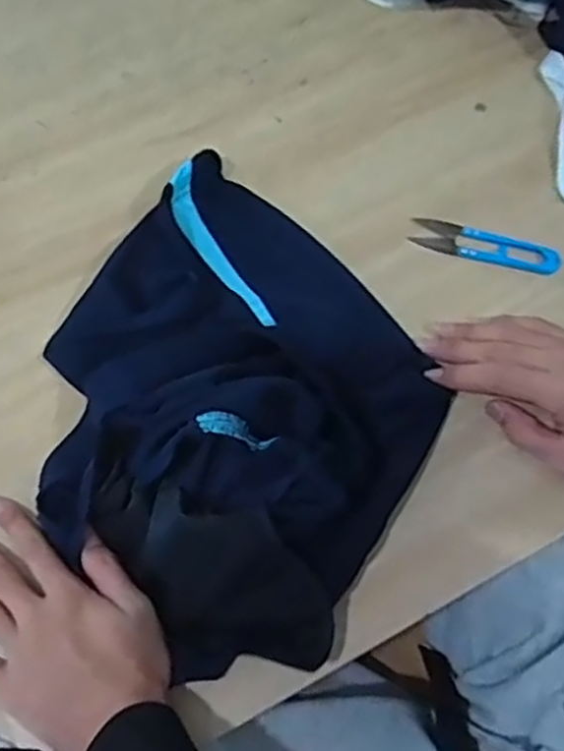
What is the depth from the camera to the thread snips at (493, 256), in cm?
62.1
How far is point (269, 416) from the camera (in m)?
0.504
